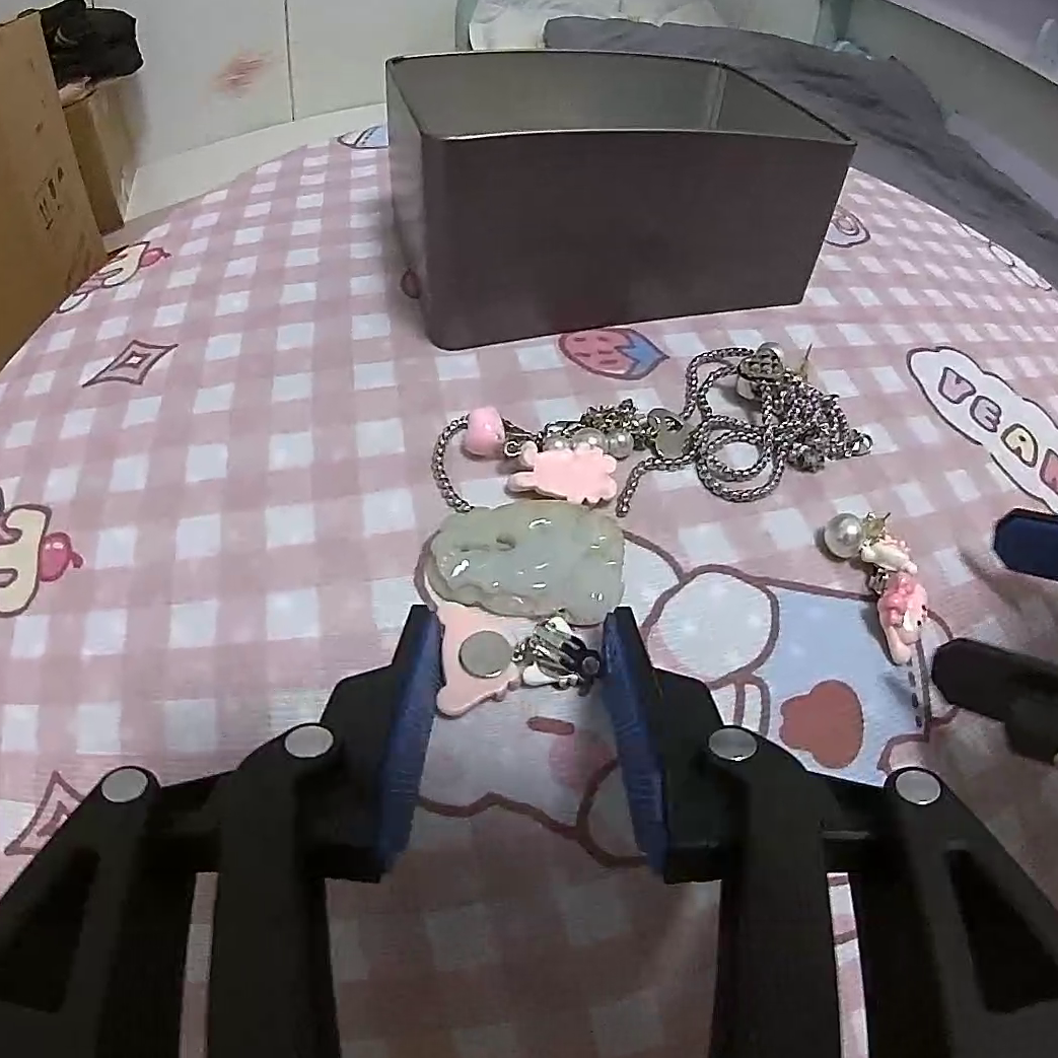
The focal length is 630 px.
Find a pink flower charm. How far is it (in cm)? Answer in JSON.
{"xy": [570, 470], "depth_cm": 14.9}
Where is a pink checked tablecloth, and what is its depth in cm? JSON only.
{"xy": [215, 505], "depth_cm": 14.3}
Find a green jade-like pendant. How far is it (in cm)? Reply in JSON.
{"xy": [524, 561], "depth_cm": 13.5}
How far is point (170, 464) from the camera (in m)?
0.150
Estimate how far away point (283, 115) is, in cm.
112.2
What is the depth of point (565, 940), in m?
0.087
